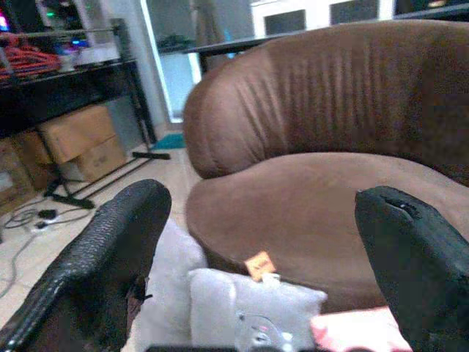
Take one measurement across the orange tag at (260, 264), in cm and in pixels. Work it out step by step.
Real span ≈ 4.6 cm
Edges: (249, 272), (270, 259)
Apparent span = √((270 - 249)² + (272 - 259)²) = 25 px
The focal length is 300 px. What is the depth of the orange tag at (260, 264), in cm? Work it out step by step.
Depth = focal length × real span / apparent span = 300 × 4.6 / 25 = 55.2 cm
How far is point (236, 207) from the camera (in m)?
0.698
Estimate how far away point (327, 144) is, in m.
0.946
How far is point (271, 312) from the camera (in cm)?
49.2
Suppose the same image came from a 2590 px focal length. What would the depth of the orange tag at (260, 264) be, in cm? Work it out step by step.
Depth = focal length × real span / apparent span = 2590 × 4.6 / 25 = 476.6 cm
